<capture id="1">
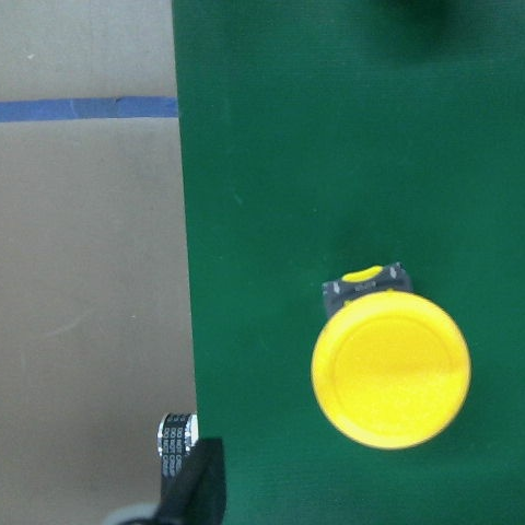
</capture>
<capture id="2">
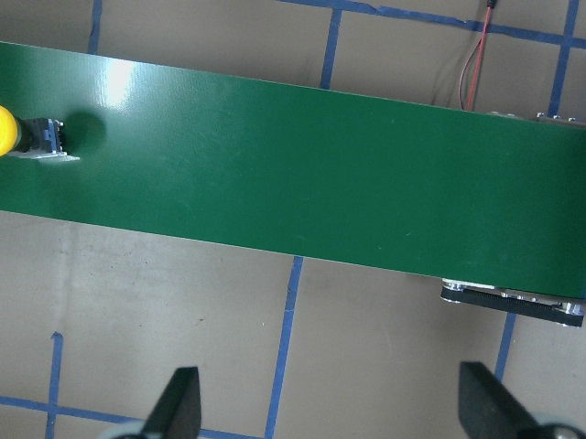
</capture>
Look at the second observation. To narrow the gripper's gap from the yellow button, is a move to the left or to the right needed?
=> left
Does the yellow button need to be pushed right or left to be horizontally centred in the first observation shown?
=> left
